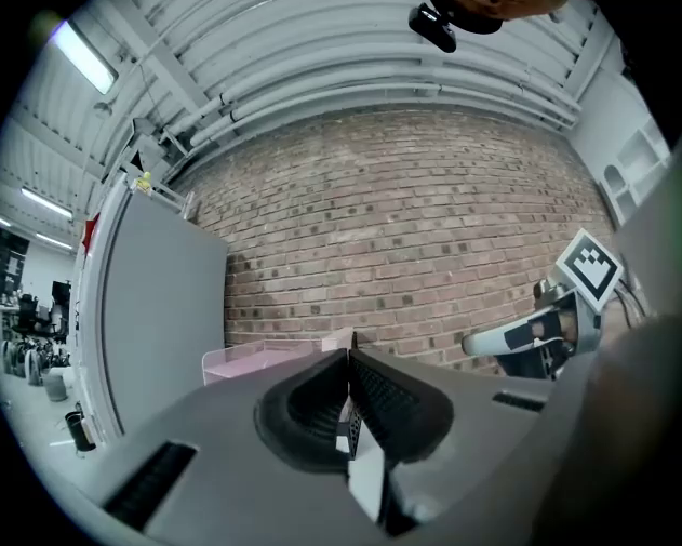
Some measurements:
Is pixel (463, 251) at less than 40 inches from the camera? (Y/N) Y
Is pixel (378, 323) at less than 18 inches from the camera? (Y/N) N
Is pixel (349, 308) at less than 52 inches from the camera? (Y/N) Y
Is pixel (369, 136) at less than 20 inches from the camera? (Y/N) N
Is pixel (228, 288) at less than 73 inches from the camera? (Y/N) Y
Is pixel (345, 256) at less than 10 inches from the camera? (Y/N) N
